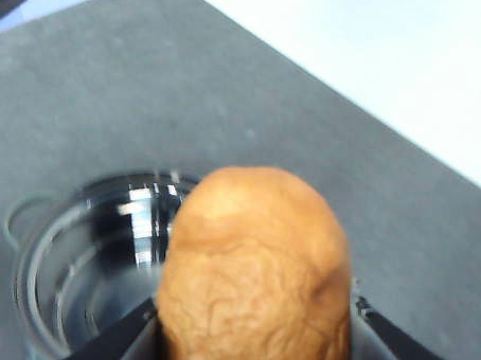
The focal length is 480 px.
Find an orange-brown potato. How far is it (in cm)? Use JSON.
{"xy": [255, 292], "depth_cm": 10.3}
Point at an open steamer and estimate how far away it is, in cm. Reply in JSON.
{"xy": [88, 270], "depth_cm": 51.8}
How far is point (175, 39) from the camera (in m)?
0.87
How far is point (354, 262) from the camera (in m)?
0.65
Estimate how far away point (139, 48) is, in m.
0.84
